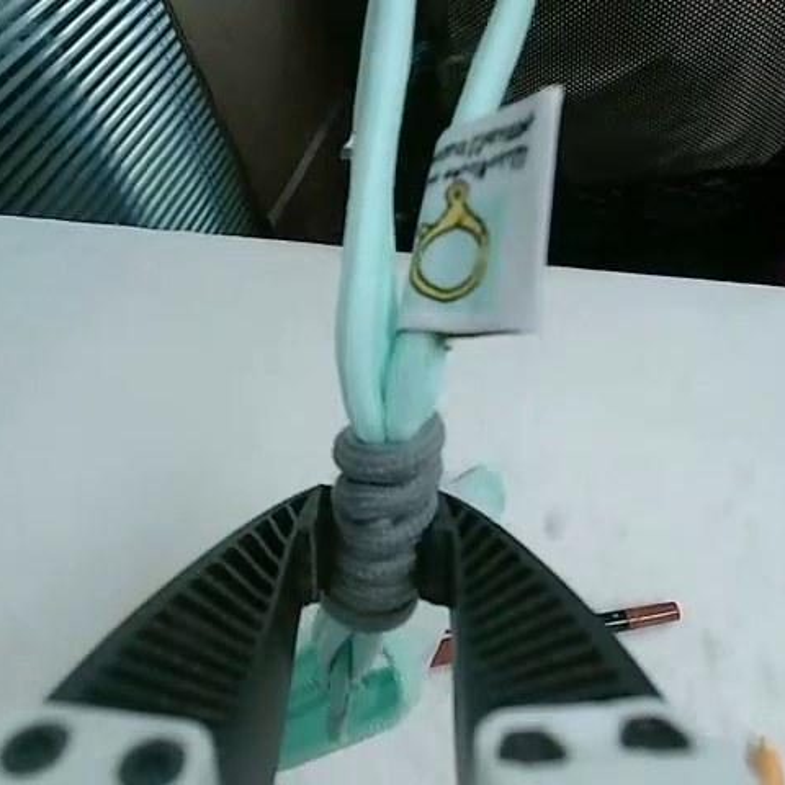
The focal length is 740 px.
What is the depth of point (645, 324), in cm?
47.0
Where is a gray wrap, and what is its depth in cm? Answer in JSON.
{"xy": [380, 524], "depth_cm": 12.5}
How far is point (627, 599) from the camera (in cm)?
36.9
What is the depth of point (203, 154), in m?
1.193
